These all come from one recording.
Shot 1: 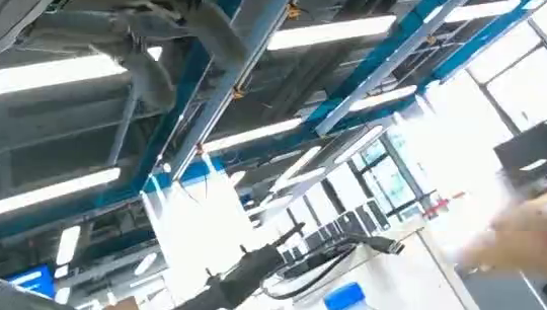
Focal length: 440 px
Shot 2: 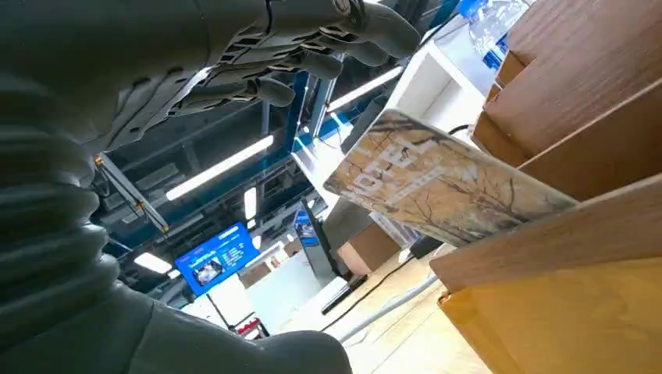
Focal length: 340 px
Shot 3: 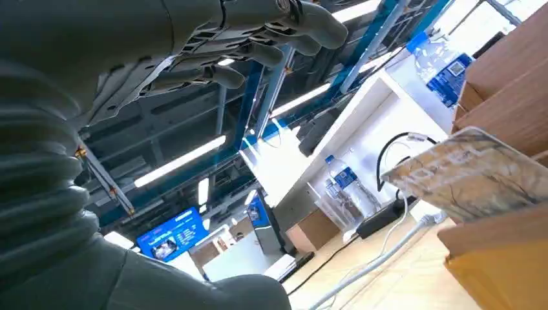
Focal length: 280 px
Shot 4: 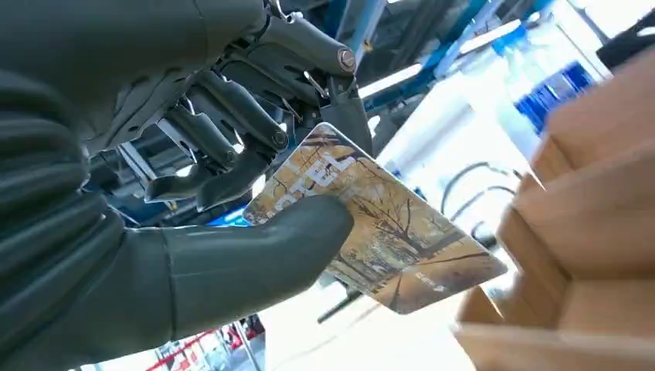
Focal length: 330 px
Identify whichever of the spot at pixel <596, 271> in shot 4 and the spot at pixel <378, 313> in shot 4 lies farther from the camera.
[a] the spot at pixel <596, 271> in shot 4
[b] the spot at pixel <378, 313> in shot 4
[b] the spot at pixel <378, 313> in shot 4

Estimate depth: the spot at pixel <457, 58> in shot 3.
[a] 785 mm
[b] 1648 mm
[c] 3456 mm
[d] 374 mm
[d] 374 mm

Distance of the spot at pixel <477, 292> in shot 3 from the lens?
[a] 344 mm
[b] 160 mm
[b] 160 mm

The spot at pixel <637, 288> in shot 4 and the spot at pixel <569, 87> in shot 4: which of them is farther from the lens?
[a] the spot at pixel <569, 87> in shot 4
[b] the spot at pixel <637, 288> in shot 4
[a] the spot at pixel <569, 87> in shot 4

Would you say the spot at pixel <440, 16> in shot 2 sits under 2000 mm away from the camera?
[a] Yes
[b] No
[b] No

